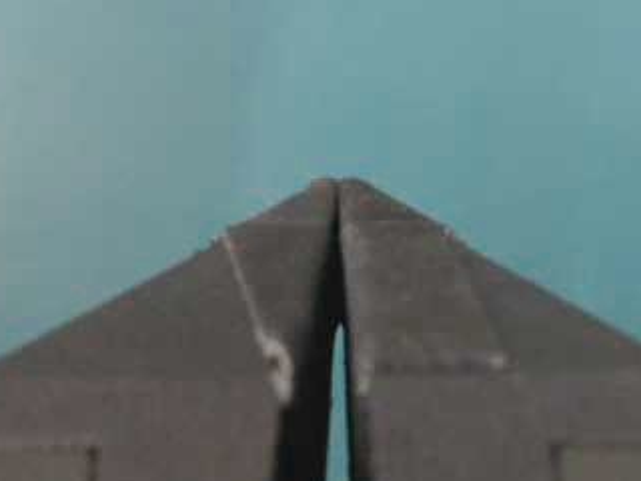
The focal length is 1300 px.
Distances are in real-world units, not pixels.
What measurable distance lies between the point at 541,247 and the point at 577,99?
4.0cm

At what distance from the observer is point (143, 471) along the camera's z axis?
7.5cm

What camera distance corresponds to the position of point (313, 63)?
0.278 m

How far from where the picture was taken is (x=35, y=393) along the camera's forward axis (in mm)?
82

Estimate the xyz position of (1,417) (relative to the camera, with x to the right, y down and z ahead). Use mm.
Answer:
(-19, 11, 80)

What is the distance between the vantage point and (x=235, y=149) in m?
0.264

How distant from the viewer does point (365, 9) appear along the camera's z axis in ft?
0.943

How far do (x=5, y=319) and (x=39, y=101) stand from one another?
0.172 ft

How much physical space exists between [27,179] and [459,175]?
0.086m

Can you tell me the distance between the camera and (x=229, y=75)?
0.903 ft

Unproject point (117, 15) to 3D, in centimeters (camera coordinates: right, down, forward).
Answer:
(-4.5, -4.9, 28.4)

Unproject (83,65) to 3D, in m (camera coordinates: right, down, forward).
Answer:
(-0.050, -0.037, 0.276)

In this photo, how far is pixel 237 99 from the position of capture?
271mm

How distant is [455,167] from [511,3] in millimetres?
49

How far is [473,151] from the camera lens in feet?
0.873

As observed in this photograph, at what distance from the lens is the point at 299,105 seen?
27.1 centimetres
